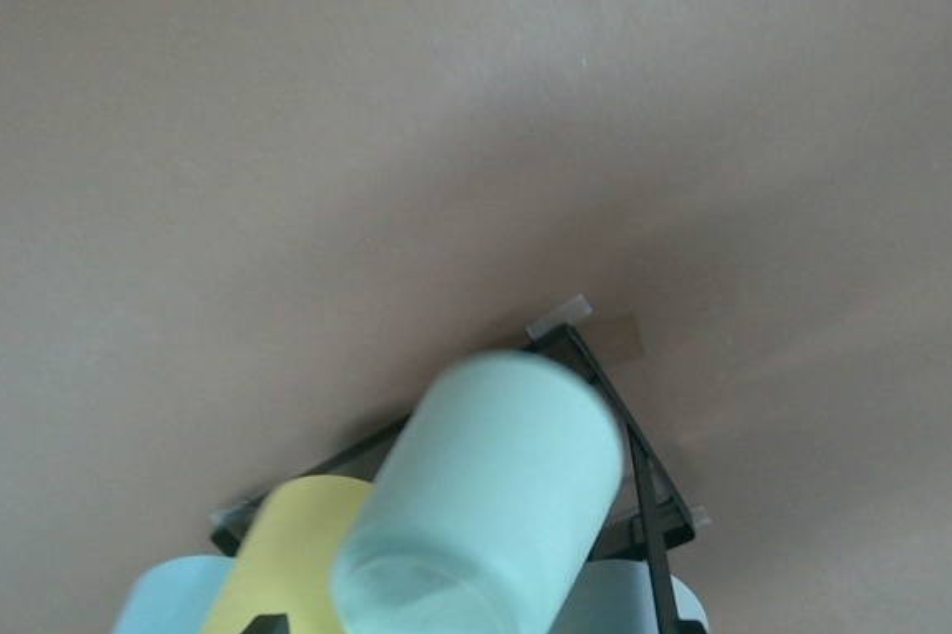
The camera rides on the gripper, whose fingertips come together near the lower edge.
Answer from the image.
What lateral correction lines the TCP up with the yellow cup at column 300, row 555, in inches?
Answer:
2.5 in to the left
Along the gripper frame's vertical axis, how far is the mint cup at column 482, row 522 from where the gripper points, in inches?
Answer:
1.1 in up
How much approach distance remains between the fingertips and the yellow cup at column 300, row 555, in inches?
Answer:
1.7 in
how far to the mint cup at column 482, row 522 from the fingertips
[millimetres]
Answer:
28 mm
